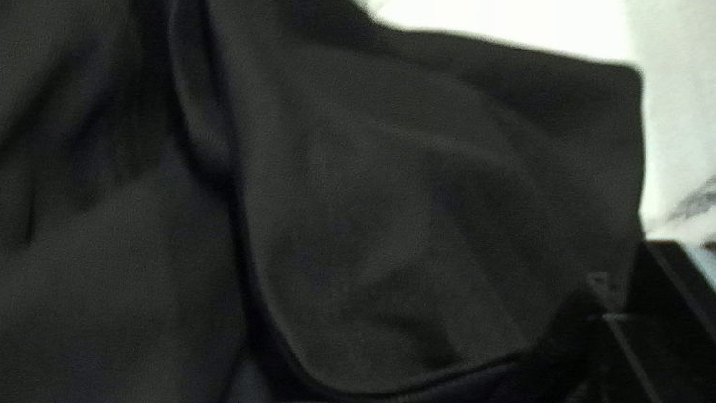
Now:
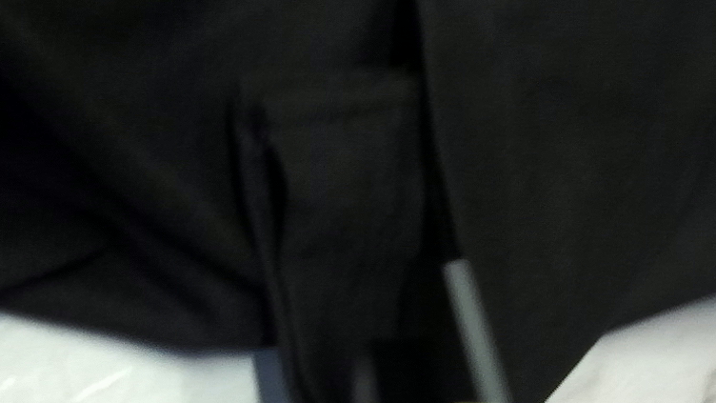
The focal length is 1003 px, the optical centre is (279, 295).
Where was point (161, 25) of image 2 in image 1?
out of view
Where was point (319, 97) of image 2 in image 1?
out of view
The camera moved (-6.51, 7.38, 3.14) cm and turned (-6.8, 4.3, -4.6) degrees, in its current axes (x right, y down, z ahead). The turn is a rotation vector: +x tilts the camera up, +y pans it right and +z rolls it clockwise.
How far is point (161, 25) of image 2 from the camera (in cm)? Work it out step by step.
Match in image 1: out of view, so can't triangulate
Depth ≈ 17.3 cm
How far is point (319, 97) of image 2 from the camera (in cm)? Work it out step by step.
Match in image 1: out of view, so can't triangulate
Depth ≈ 18.8 cm
